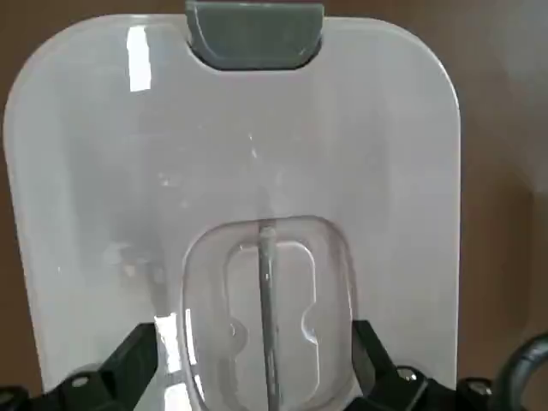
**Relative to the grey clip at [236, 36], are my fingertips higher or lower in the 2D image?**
Lower.

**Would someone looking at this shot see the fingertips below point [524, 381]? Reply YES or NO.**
NO.

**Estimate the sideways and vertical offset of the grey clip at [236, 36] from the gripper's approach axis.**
Left: 9 millimeters, then up: 133 millimeters.

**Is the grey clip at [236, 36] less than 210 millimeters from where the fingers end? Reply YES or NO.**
YES.

